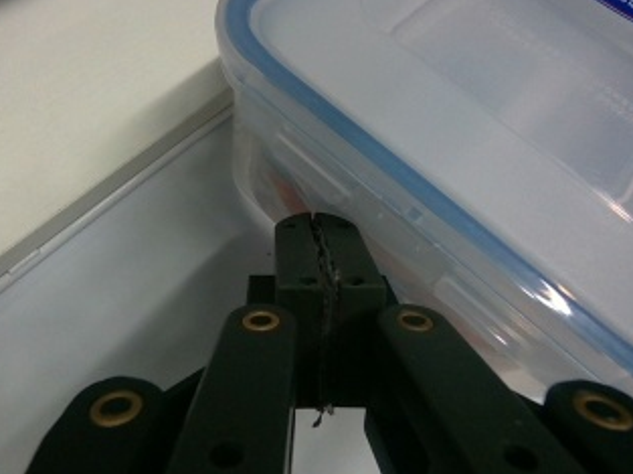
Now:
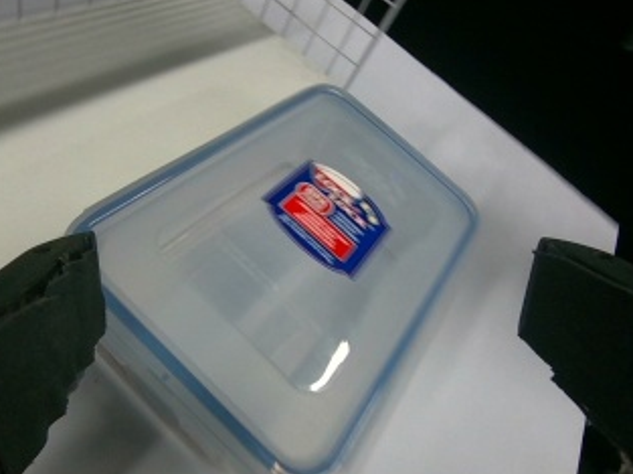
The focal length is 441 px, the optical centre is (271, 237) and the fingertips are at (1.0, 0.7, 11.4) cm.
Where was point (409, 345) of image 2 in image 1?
out of view
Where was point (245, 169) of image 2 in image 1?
out of view
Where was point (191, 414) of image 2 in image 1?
[466, 271]
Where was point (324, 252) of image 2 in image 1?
out of view
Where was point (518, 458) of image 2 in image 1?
out of view
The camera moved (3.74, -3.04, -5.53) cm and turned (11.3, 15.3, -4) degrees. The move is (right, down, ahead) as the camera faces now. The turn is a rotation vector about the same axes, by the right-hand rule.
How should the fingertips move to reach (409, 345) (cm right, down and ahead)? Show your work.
Match in image 1: out of view, so can't triangulate
Depth by eye ≈ 17.8 cm
Right of the camera = (x − centre x) × depth / focal length = (409 − 271) × 17.8 / 441 = 5.6 cm
Down from the camera = (y − centre y) × depth / focal length = (345 − 237) × 17.8 / 441 = 4.4 cm
Offset = (right, down, depth) − fingertips = (5.6, 4.4, 17.8) − (1.0, 0.7, 11.4) = (4.6, 3.7, 6.4) cm
Would closing now pinch that exact spot? no
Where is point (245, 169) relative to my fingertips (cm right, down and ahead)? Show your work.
Match in image 1: out of view, so can't triangulate
Depth by eye ≈ 19.3 cm
Right of the camera = (x − centre x) × depth / focal length = (245 − 271) × 19.3 / 441 = -1.1 cm
Down from the camera = (y − centre y) × depth / focal length = (169 − 237) × 19.3 / 441 = -3.0 cm
Offset = (right, down, depth) − fingertips = (-1.1, -3.0, 19.3) − (1.0, 0.7, 11.4) = (-2.1, -3.7, 7.9) cm
Would closing now pinch that exact spot? no
